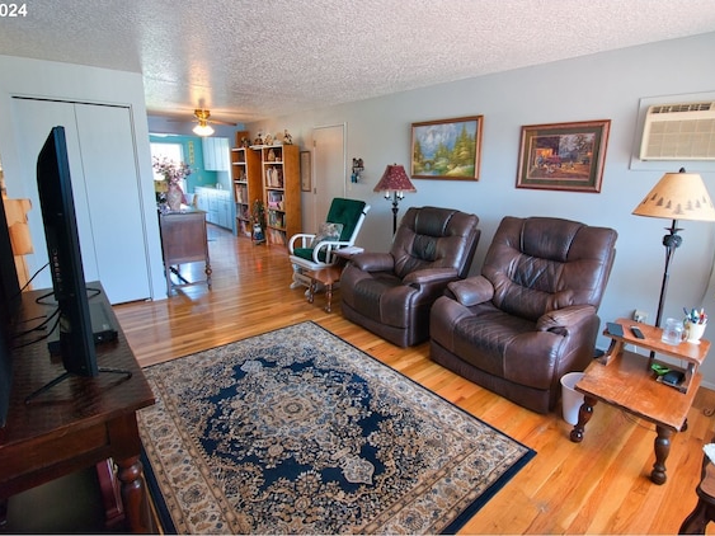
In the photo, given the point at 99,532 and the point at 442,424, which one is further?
the point at 442,424

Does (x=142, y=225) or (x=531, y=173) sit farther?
(x=142, y=225)

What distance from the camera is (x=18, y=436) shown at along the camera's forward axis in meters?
0.92

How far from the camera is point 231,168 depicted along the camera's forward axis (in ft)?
26.1

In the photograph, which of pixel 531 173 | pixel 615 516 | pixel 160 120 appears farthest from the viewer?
pixel 160 120

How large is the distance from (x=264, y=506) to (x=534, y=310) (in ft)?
6.59

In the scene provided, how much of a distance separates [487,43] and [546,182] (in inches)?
45.9

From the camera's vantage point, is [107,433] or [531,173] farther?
[531,173]

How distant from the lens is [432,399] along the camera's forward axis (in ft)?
7.72

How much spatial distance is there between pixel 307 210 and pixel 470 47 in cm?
392

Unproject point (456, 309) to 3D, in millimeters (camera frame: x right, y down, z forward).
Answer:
(691, 287, 2629)

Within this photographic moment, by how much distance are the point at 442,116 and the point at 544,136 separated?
1105mm

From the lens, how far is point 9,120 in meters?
3.24

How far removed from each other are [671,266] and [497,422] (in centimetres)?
162

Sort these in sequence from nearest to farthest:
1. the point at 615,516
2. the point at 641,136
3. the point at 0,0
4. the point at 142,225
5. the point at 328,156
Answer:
the point at 615,516
the point at 0,0
the point at 641,136
the point at 142,225
the point at 328,156

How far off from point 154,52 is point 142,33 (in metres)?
0.47

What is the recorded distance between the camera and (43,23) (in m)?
2.42

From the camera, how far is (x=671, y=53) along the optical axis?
2367 millimetres

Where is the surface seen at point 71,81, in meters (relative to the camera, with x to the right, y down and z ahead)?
(-2.45, -1.60, 3.41)

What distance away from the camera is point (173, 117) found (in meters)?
6.96

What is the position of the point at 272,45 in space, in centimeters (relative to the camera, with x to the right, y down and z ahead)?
(-60, -158, 274)

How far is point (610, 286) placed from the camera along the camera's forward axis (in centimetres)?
280

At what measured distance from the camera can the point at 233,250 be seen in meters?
6.61
